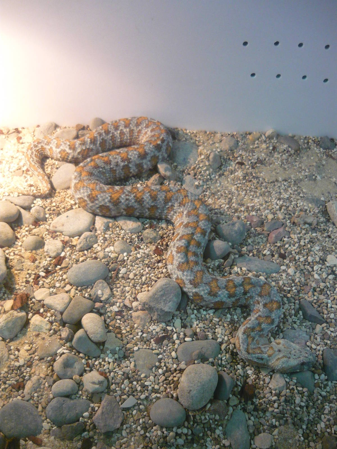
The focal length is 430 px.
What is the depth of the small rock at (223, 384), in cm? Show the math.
Endpoints: (224, 371), (219, 399)
True size ~ 2.9 cm
Size in the image = sqrt((224 - 219)**2 + (399 - 371)**2) = 28 px
Distance = focal length * true size / size in the image = 430 * 2.9 / 28 = 44.5 cm
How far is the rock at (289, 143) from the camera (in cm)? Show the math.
Endpoints: (278, 136), (300, 148)
True size ~ 3.8 cm
Size in the image = sqrt((300 - 278)**2 + (148 - 136)**2) = 25 px
Distance = focal length * true size / size in the image = 430 * 3.8 / 25 = 65.4 cm
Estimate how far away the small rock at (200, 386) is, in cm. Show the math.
Endpoints: (197, 364), (197, 409)
True size ~ 4.3 cm
Size in the image = 409 - 364 = 45 px
Distance = focal length * true size / size in the image = 430 * 4.3 / 45 = 41.1 cm
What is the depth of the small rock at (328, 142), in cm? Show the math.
Endpoints: (319, 144), (335, 144)
True size ~ 2.5 cm
Size in the image = 335 - 319 = 16 px
Distance = focal length * true size / size in the image = 430 * 2.5 / 16 = 67.2 cm
